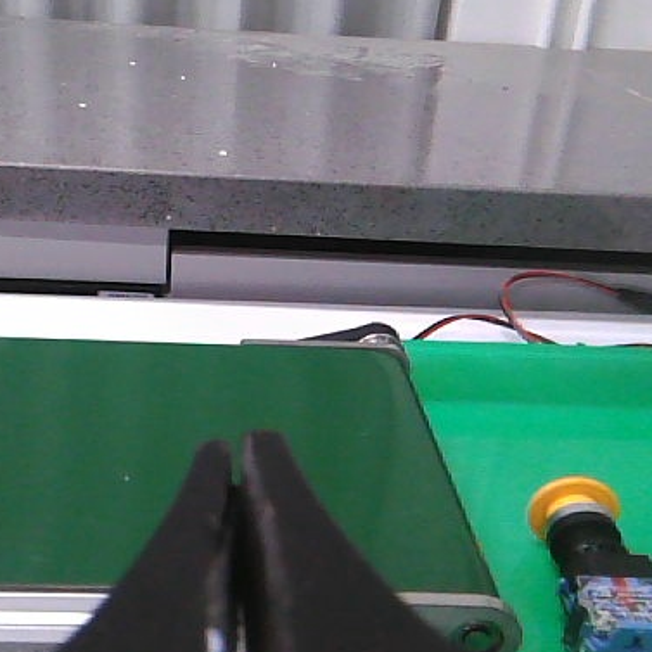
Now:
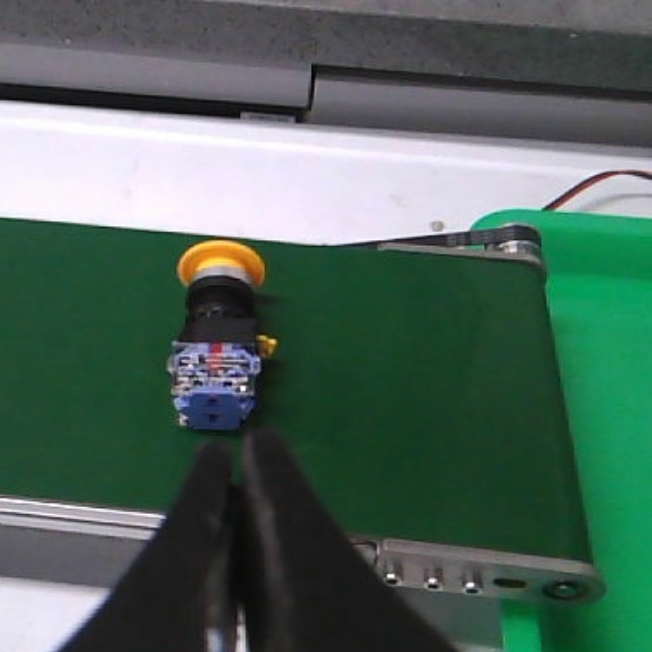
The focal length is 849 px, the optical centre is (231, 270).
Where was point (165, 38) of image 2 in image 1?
[20, 208]
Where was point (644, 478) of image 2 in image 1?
[548, 575]
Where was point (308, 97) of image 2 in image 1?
[166, 273]
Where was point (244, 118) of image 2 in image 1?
[102, 296]
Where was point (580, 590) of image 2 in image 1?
[494, 639]
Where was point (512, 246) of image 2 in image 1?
[373, 338]
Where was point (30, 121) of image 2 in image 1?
out of view
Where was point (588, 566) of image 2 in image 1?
[501, 600]
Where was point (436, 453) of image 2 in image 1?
hidden
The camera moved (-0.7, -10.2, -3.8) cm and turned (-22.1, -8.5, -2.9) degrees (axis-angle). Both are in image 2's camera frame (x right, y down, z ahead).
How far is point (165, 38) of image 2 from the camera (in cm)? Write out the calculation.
In image 1: (20, 208)
Lens distortion: small
With the camera's turn undone = (20, 208) rotated by (22.1, 8.5, 2.9) degrees = (148, -152)
Shift in y = -152 - 38 = -190 px
Pixels from centre = -152 - 270 = -422 px
Depth = (focal length * move down - pixels from centre * move ahead) / shift = (849 * (-10.2) - (-422) * (-3.8)) / (-190) = (-8659.8 - 1603.6) / (-190) = -10263.4 / (-190) = 54.0 cm
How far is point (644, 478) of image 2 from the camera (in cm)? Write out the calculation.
In image 1: (548, 575)
Lens distortion: small
With the camera's turn undone = (548, 575) rotated by (22.1, 8.5, 2.9) degrees = (668, 262)
Shift in y = 262 - 478 = -216 px
Pixels from centre = 262 - 270 = -8 px
Depth = (focal length * move down - pixels from centre * move ahead) / shift = (849 * (-10.2) - (-8) * (-3.8)) / (-216) = (-8659.8 - 30.4) / (-216) = -8690.2 / (-216) = 40.2 cm
